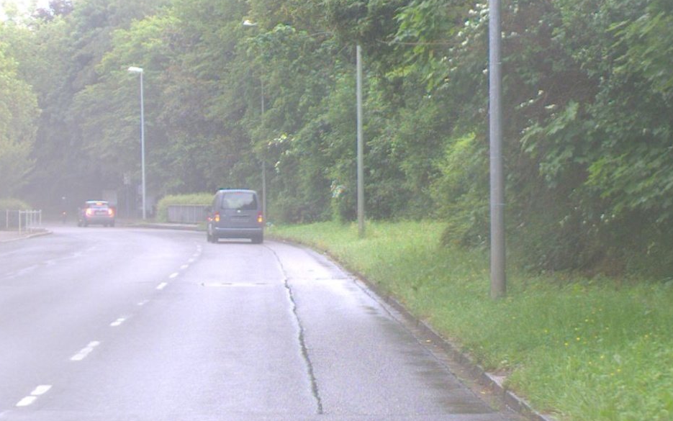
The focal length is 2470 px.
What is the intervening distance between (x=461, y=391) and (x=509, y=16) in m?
10.6

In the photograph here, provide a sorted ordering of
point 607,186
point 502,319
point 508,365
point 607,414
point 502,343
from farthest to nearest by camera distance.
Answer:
point 607,186 → point 502,319 → point 502,343 → point 508,365 → point 607,414

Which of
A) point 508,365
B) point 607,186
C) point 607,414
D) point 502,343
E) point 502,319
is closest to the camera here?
point 607,414

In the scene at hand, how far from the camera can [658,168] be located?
26757 millimetres

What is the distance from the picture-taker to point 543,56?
2927 cm

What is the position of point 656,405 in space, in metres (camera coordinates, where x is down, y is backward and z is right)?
(1.07, -13.61, 1.76)

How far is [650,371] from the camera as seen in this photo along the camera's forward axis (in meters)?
16.1

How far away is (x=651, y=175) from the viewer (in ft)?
87.9

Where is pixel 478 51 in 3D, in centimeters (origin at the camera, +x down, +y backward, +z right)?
(-192, -2990, 172)

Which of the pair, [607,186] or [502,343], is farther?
[607,186]

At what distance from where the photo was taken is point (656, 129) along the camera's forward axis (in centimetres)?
2757

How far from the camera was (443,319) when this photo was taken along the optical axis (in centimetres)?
2850

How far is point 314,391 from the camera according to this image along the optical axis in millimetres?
19217

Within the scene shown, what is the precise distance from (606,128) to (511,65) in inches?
72.9

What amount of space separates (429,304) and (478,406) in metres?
12.3

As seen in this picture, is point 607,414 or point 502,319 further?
point 502,319

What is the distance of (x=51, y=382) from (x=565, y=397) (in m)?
4.53

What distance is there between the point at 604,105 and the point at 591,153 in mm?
1480

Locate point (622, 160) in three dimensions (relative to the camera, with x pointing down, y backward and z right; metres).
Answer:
(-0.56, -28.03, 3.25)

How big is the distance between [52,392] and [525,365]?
13.1 ft

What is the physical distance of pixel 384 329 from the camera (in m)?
28.0

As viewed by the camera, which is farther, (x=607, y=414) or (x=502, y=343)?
(x=502, y=343)

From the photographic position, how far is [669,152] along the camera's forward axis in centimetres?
2749
